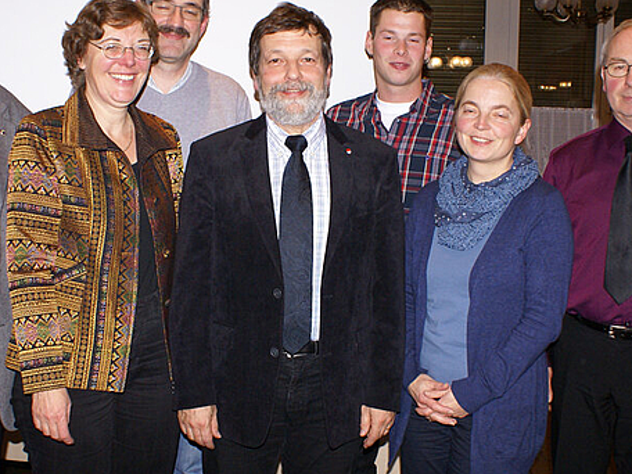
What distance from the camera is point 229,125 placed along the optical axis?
8.54 feet

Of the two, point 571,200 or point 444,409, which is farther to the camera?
point 571,200

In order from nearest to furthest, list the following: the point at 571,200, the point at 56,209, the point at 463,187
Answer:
the point at 56,209, the point at 463,187, the point at 571,200

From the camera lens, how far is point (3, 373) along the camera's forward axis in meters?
1.90

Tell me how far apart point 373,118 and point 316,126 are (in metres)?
0.64

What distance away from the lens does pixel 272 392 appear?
1852 millimetres

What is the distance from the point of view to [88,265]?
1747mm

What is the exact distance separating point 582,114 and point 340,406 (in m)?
6.92

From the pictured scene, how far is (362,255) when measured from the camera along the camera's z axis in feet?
6.29

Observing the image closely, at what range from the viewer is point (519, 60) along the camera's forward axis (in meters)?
8.10

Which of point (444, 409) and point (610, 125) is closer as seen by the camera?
point (444, 409)

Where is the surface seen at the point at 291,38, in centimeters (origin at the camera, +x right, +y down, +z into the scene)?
(-8, -61, 193)

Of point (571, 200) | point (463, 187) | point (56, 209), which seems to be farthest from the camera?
point (571, 200)

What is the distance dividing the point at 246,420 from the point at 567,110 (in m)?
7.07

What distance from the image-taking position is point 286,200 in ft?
6.20

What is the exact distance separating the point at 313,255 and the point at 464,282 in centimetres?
46

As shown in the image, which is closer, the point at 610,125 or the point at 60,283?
the point at 60,283

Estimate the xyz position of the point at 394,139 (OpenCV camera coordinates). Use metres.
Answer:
(0.30, -0.38, 2.50)

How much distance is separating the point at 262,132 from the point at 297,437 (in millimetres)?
941

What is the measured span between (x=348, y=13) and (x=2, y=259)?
6.21ft

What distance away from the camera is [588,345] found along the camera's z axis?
2312mm

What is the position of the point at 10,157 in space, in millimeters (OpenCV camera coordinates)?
(-852, -222, 1679)

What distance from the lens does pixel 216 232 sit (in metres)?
1.85
